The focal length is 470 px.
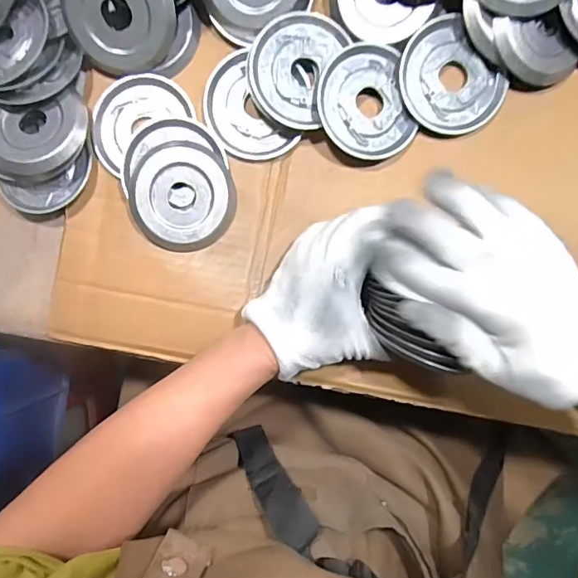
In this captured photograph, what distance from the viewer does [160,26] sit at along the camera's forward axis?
37.0 cm

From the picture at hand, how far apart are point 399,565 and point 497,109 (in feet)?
1.241

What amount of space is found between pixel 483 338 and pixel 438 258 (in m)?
0.056

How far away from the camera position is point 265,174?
405 mm

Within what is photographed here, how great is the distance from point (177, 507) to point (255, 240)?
0.803 ft

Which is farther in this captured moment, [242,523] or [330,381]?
[330,381]

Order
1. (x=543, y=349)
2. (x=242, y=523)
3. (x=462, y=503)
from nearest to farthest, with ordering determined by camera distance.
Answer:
(x=543, y=349) → (x=242, y=523) → (x=462, y=503)

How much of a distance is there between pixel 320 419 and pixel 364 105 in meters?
0.309

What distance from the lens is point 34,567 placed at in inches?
9.17

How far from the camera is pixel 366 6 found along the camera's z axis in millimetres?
394

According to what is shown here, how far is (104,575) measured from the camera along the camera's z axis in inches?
8.97

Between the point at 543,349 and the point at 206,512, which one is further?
the point at 206,512

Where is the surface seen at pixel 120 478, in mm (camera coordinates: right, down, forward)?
(-113, 127, 292)

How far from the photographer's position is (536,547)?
3.681ft

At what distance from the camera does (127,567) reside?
0.236 m

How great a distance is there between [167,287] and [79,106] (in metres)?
0.160

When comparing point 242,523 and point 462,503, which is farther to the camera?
point 462,503

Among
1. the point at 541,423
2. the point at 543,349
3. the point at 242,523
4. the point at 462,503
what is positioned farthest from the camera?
the point at 462,503

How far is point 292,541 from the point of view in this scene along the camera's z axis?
322 mm

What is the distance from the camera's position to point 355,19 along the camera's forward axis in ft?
1.296

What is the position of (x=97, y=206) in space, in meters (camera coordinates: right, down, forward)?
(-0.165, -0.070, 0.393)

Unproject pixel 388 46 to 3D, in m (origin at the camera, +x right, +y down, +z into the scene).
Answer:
(0.075, -0.186, 0.395)

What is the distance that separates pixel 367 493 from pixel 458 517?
0.122m
